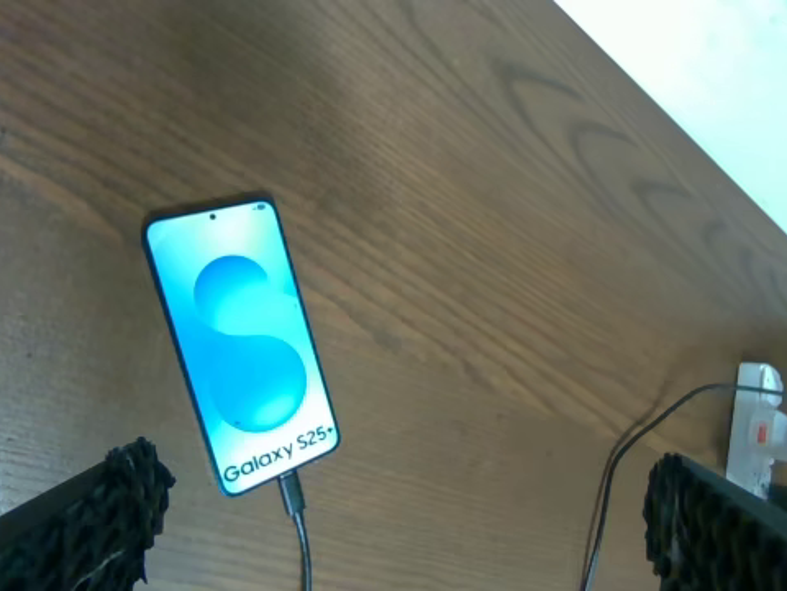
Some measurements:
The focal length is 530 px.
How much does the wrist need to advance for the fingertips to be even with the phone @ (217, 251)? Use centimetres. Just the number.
20.5
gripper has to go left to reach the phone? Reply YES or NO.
YES
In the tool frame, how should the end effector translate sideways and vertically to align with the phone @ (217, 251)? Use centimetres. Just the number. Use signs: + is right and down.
(-10.4, 3.6)
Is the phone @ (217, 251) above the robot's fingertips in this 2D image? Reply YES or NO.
YES
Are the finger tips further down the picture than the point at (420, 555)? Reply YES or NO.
NO
